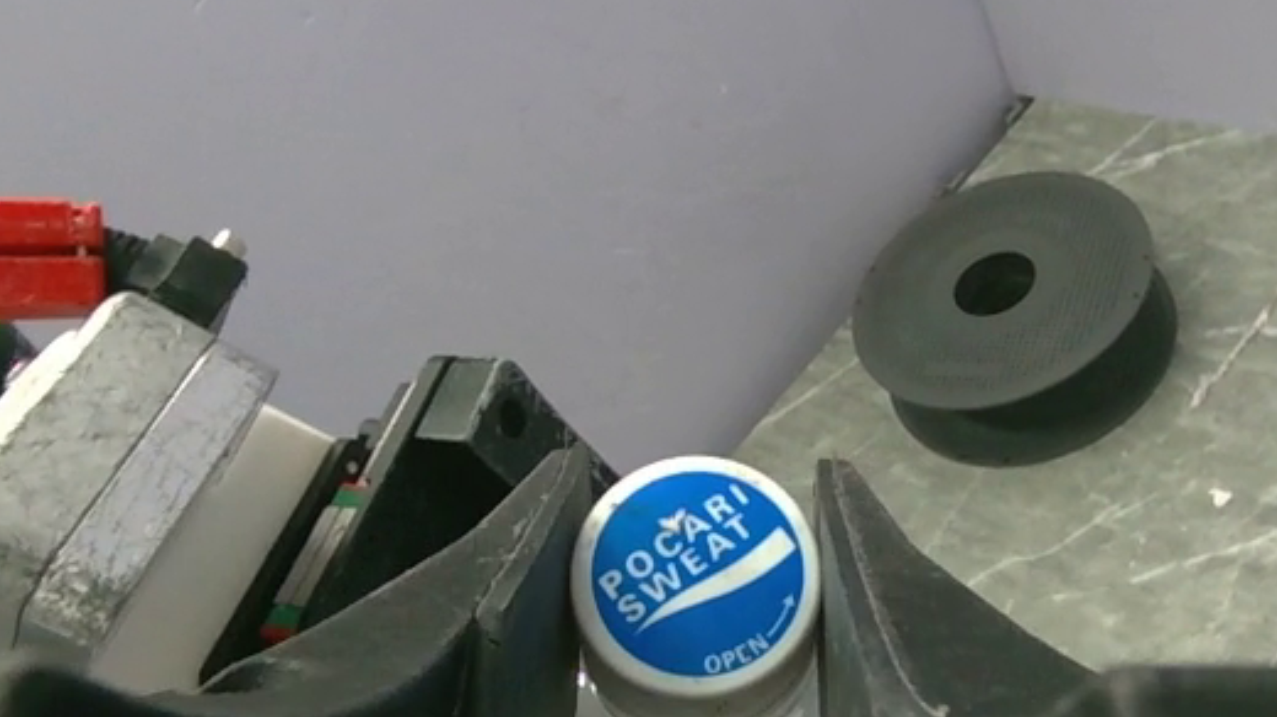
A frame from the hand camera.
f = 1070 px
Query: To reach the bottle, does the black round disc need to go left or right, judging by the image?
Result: Left.
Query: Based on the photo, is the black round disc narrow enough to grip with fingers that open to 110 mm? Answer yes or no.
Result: No.
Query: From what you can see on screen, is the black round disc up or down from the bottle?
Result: Up.
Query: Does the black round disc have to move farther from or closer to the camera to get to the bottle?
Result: Closer.
